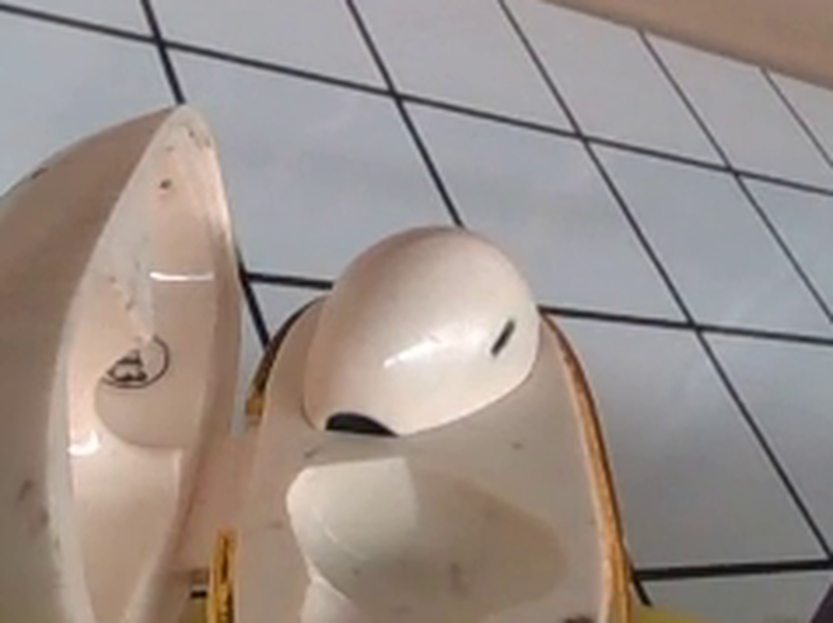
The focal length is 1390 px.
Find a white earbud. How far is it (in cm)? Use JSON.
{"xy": [432, 320], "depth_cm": 9.0}
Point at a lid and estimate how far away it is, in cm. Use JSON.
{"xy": [50, 414], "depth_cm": 6.3}
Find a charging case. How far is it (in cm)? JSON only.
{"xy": [414, 589], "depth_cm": 7.8}
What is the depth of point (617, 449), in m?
0.439
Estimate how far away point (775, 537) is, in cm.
45.1
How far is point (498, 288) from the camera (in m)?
0.093
